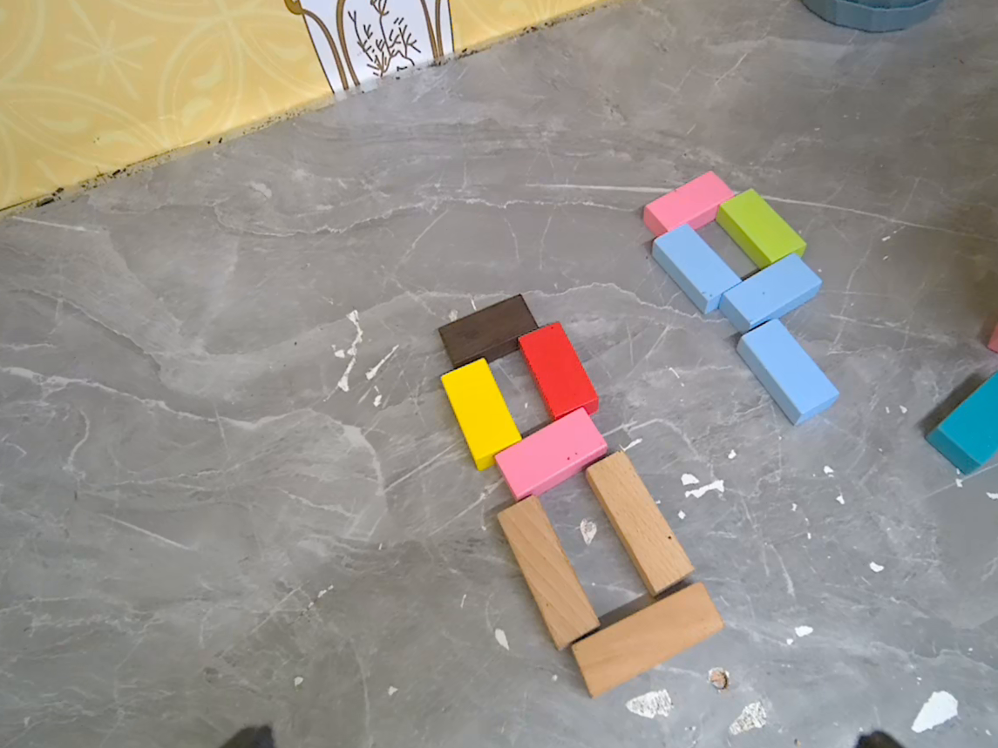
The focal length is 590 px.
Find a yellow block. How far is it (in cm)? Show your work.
Pixel: (473, 392)
Edges: (462, 367), (498, 451)
Span in pixels = sqrt((498 - 462)^2 + (451 - 367)^2) = 91 px
True span: about 5.7 cm
Depth = focal length * true span / span in pixels = 590 * 5.7 / 91 = 37.0 cm
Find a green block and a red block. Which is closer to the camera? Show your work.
Green block: pixel (747, 218), depth: about 40.4 cm
Red block: pixel (560, 377), depth: about 35.7 cm
Comparison: 35.7 < 40.4
Closer to the camera: red block
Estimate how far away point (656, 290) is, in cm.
40.3
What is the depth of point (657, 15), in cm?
54.0
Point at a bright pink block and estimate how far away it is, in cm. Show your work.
Pixel: (689, 203)
Edges: (650, 229), (727, 187)
Span in pixels = sqrt((727 - 650)^2 + (229 - 187)^2) = 88 px
True span: about 6.4 cm
Depth = focal length * true span / span in pixels = 590 * 6.4 / 88 = 42.9 cm
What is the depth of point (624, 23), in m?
0.537
